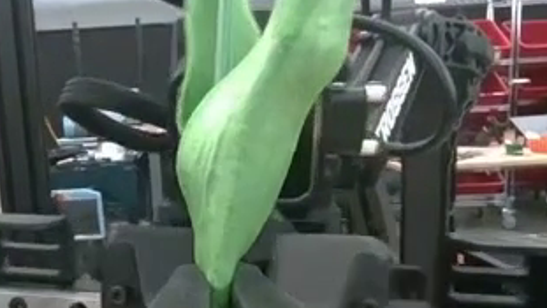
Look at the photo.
Which one is more in the foreground, the surface at <498, 270> or the surface at <261, 169>? Answer in JSON.

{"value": "surface at <261, 169>"}

Which one is more in the foreground, the surface at <129, 43> or the surface at <43, 205>? Answer in JSON.

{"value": "surface at <43, 205>"}

Which one is more in the foreground, the surface at <491, 266> or the surface at <23, 60>? Answer in JSON.

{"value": "surface at <491, 266>"}

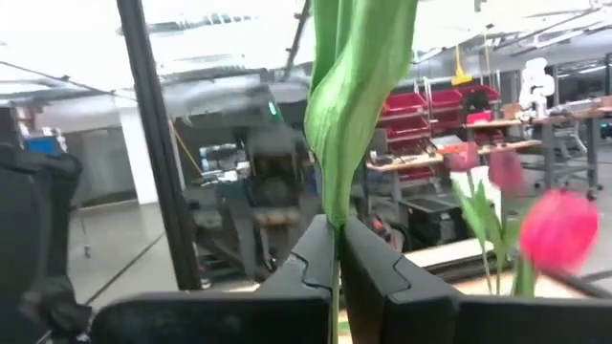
Which one is more in the foreground, the surface at <91, 252> or the surface at <332, 115>? Answer in JSON.

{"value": "surface at <332, 115>"}

Which one is more in the foreground, the surface at <545, 211> or the surface at <490, 116>? Answer in JSON.

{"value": "surface at <545, 211>"}

Which one is more in the foreground, the surface at <366, 82> or the surface at <569, 225>? Answer in JSON.

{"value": "surface at <366, 82>"}

